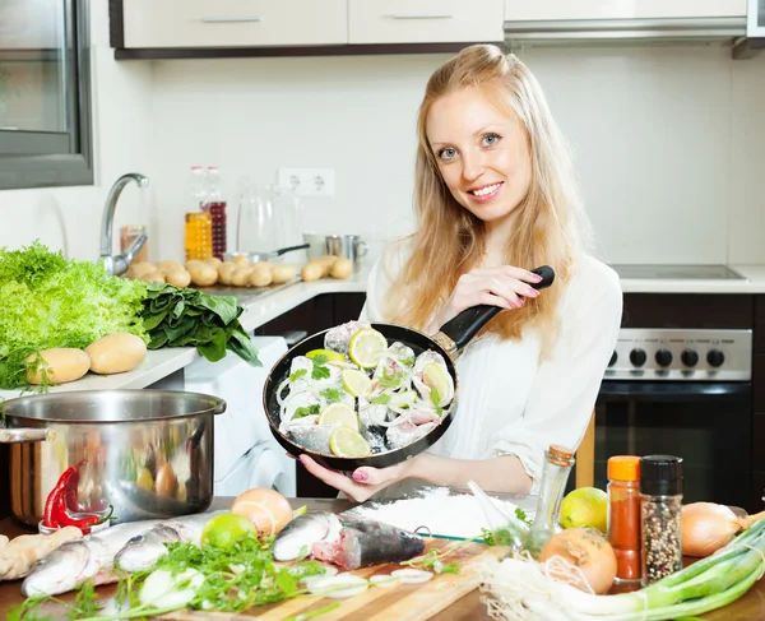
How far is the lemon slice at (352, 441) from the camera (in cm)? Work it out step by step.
Edge pixels: (329, 446), (369, 447)
Actual size ≈ 4.6 cm
Size in the image = √((369 − 329)² + (447 − 446)²) = 40 px
Focal length ≈ 1090 px
Depth = focal length × actual size ÷ size in the image = 1090 × 4.6 ÷ 40 = 125.3 cm
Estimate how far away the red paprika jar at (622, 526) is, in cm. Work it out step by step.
Edge pixels: (623, 455), (625, 582)
Actual size ≈ 12.0 cm
Size in the image = √((625 − 623)² + (582 − 455)²) = 127 px
Depth = focal length × actual size ÷ size in the image = 1090 × 12.0 ÷ 127 = 103.0 cm
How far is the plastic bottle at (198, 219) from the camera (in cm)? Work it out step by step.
Edge pixels: (195, 166), (198, 260)
Actual size ≈ 29.6 cm
Size in the image = √((198 − 195)² + (260 − 166)²) = 94 px
Depth = focal length × actual size ÷ size in the image = 1090 × 29.6 ÷ 94 = 343.2 cm
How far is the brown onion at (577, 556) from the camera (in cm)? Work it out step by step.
Edge pixels: (544, 546), (614, 581)
Actual size ≈ 7.1 cm
Size in the image = √((614 − 544)² + (581 − 546)²) = 78 px
Depth = focal length × actual size ÷ size in the image = 1090 × 7.1 ÷ 78 = 99.2 cm
